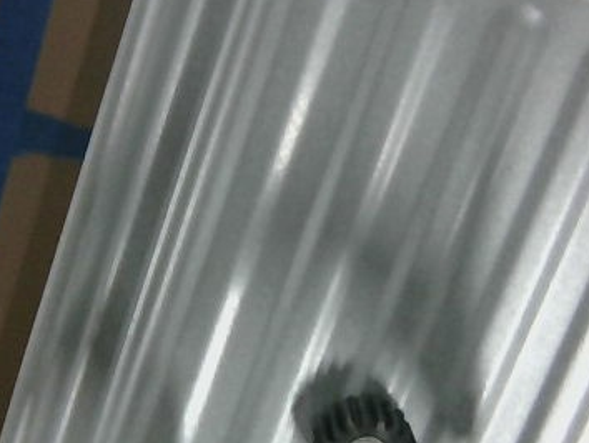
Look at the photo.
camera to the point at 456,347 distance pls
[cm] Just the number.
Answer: 16.4
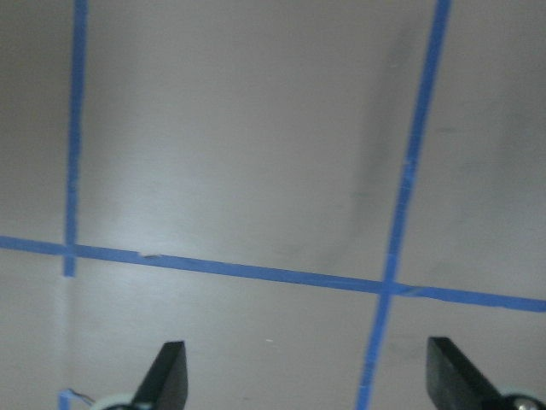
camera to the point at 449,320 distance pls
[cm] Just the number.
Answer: 29.9
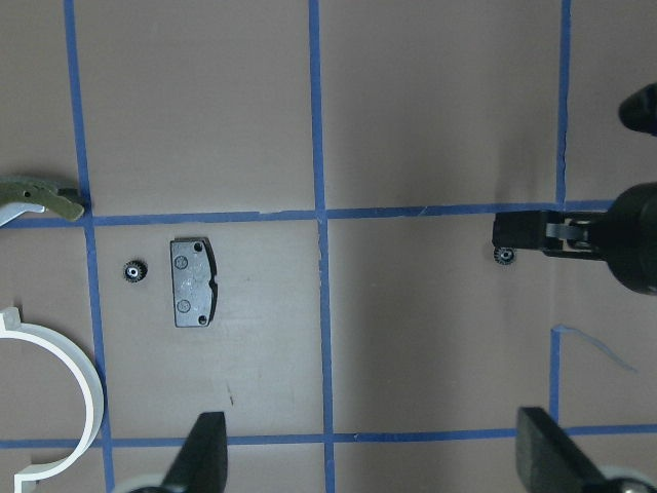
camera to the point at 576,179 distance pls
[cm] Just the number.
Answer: 47.7
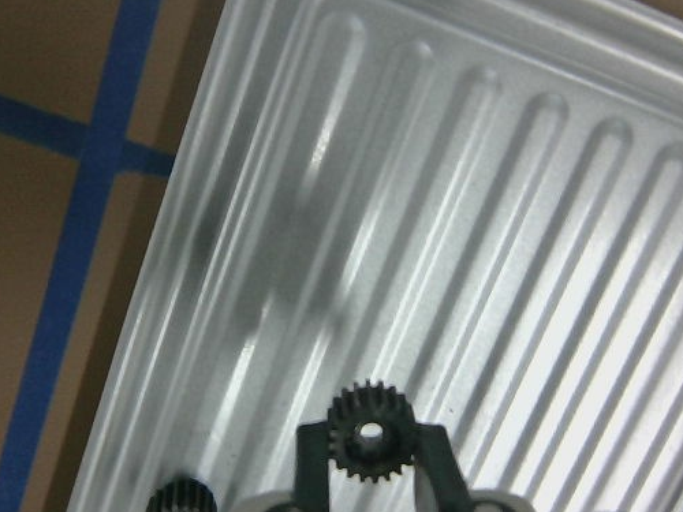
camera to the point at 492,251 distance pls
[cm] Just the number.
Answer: 18.4
